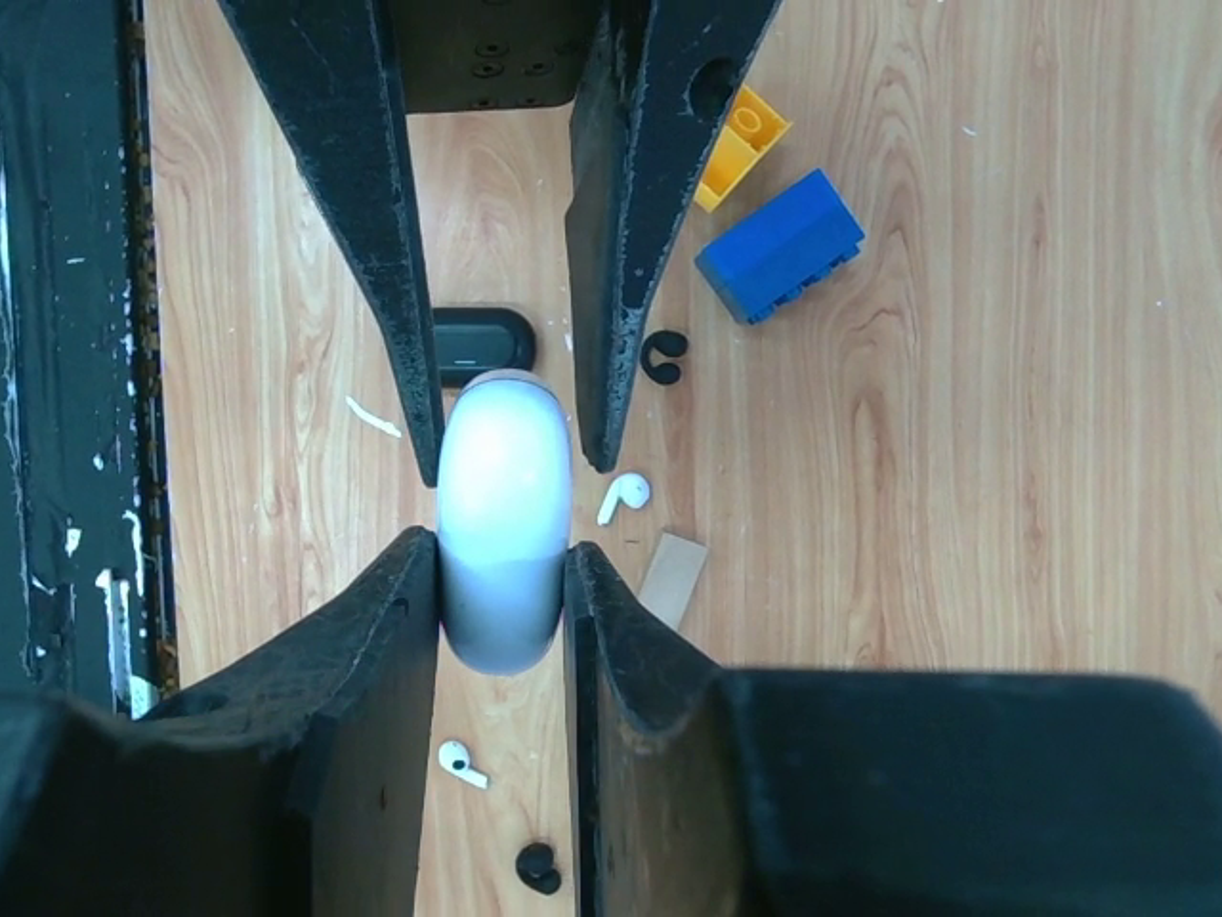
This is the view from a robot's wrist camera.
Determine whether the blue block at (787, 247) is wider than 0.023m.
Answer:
Yes
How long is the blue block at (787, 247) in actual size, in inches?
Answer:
Best guess, 2.7in.
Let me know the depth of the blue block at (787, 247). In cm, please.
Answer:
Looks like 37.3cm.
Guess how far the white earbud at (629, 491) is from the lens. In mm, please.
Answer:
Estimated at 410mm.
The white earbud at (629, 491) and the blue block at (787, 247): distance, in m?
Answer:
They're about 0.137m apart.
